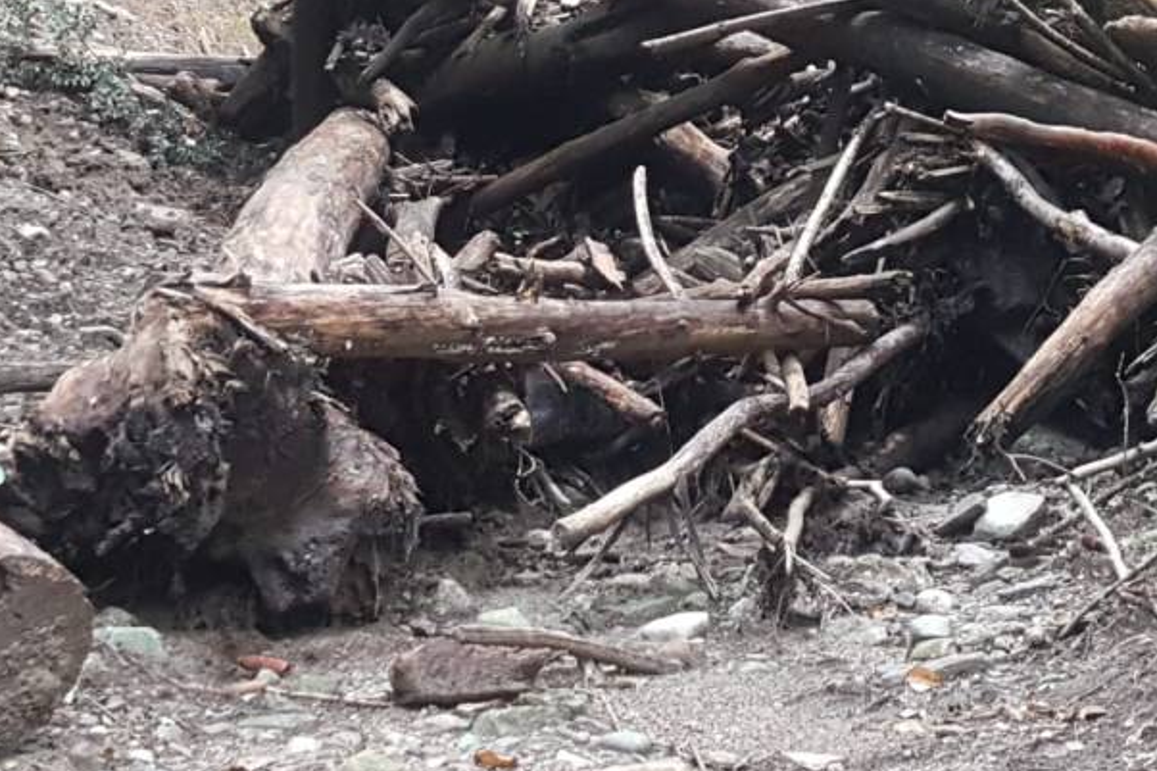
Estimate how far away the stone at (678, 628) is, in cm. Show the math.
Edges: (638, 628), (709, 625)
True size ~ 18.9 cm
Apparent size = sqrt((709 - 638)**2 + (628 - 625)**2) = 71 px
Focal length ~ 1610 px
Distance = focal length * true size / apparent size = 1610 * 18.9 / 71 = 428.6 cm
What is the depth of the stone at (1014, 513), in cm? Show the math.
Edges: (978, 517), (1041, 516)
True size ~ 19.2 cm
Apparent size = sqrt((1041 - 978)**2 + (517 - 516)**2) = 63 px
Distance = focal length * true size / apparent size = 1610 * 19.2 / 63 = 490.7 cm
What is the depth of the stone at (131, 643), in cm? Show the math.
Edges: (93, 641), (167, 647)
True size ~ 18.4 cm
Apparent size = sqrt((167 - 93)**2 + (647 - 641)**2) = 74 px
Distance = focal length * true size / apparent size = 1610 * 18.4 / 74 = 400.3 cm
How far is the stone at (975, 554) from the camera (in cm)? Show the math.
Edges: (949, 552), (1005, 559)
True size ~ 16.7 cm
Apparent size = sqrt((1005 - 949)**2 + (559 - 552)**2) = 56 px
Distance = focal length * true size / apparent size = 1610 * 16.7 / 56 = 480.1 cm
